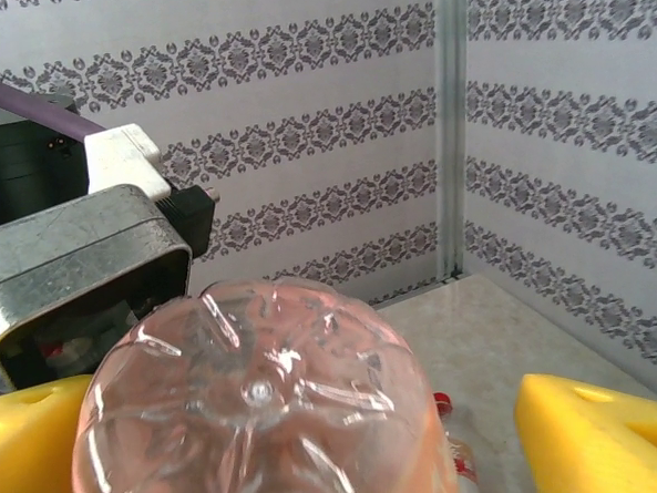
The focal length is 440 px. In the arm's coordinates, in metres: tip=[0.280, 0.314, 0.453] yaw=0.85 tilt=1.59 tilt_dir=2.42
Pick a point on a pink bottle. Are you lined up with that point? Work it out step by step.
Pink bottle: at (256, 387)
Going straight down, the gripper lands at: (314, 396)
Error right in the image ~ -0.007 m
Error up in the image ~ -0.016 m, ignoring height (the point only appears above the landing spot because of the viewpoint)
Image right, in the arm's axes = (cos(yaw), sin(yaw)) = (cos(0.85), sin(0.85)) = (0.660, 0.751)
Image up, in the arm's axes = (-sin(yaw), cos(yaw)) = (-0.751, 0.660)
Move = error right * image right + error up * image up = -0.007 * (0.660, 0.751) + (-0.016) * (-0.751, 0.660) = (0.007, -0.016) m
Goal = tip + move = (0.280, 0.314) + (0.007, -0.016) = (0.287, 0.298) m
Length of the move = sqrt(0.007**2 + (-0.016)**2) = 0.017 m
Lined up (within 0.02 m)? 0.017 < 0.02, so yes
